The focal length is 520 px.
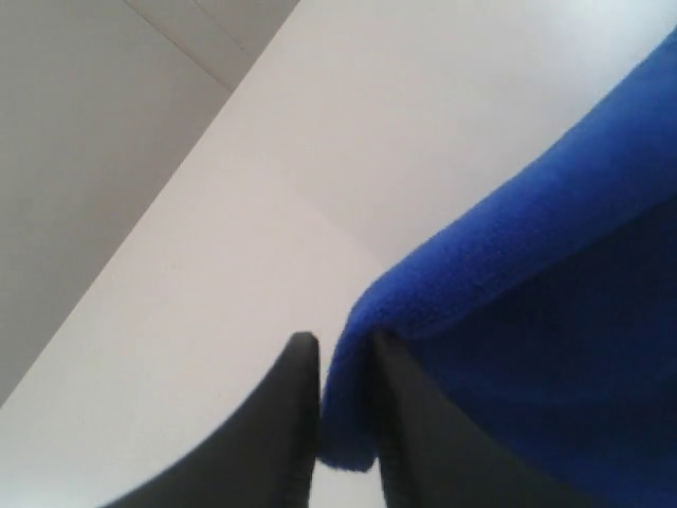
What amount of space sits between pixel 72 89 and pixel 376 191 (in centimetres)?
33.3

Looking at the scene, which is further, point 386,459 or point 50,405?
point 50,405

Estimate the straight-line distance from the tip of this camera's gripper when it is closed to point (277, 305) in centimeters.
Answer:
18.7

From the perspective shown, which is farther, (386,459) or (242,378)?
(242,378)

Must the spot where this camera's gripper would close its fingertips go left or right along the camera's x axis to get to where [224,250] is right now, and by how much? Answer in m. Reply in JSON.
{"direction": "left", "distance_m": 0.075}

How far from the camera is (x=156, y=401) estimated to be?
0.325 m

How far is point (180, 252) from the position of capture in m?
0.365

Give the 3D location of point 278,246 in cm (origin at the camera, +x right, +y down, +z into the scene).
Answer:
(-3.6, 0.9, 31.9)

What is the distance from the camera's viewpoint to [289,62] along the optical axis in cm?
38.1

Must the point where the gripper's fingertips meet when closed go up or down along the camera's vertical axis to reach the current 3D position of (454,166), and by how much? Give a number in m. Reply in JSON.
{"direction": "up", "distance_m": 0.066}

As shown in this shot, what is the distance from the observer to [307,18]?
0.392 metres

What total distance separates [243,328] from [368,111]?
0.152 metres

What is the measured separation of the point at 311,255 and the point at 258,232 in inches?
1.88

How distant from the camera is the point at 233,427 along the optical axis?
0.078 meters

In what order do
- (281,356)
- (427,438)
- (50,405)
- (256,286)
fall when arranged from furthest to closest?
(50,405) → (256,286) → (281,356) → (427,438)

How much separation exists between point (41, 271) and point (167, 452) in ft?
0.869

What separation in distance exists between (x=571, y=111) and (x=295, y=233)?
16.3 cm

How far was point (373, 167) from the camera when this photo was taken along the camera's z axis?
302 millimetres

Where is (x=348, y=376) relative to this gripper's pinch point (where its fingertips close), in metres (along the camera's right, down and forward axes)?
(0.001, -0.002, -0.011)

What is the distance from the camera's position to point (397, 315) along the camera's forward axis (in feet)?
0.358

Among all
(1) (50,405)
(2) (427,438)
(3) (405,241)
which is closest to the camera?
(2) (427,438)

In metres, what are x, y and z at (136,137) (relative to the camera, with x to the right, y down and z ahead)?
(-0.202, -0.095, 0.530)

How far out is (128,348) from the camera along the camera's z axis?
357 mm

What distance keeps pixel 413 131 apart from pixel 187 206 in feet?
0.581

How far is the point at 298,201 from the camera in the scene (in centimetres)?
32.4

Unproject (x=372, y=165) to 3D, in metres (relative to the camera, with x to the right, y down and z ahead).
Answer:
(0.021, -0.038, 0.303)

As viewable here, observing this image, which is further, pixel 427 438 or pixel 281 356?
pixel 281 356
